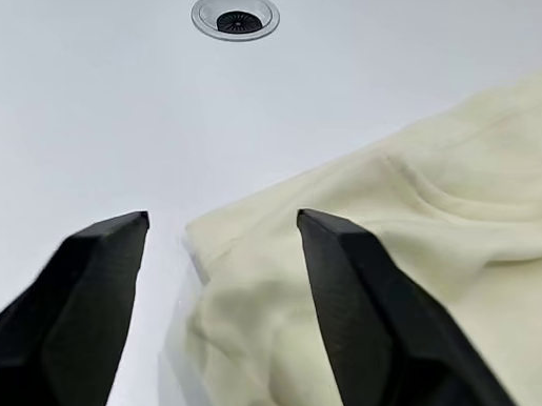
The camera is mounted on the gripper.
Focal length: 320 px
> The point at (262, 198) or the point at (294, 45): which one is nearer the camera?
The point at (262, 198).
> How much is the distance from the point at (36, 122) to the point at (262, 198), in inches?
6.5 inches.
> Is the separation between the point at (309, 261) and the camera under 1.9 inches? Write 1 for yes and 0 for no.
0
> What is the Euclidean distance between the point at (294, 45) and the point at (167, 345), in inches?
10.1 inches.
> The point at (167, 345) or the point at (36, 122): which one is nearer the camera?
The point at (167, 345).
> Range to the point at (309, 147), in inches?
8.6 inches.
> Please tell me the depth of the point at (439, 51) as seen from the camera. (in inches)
11.6 inches.
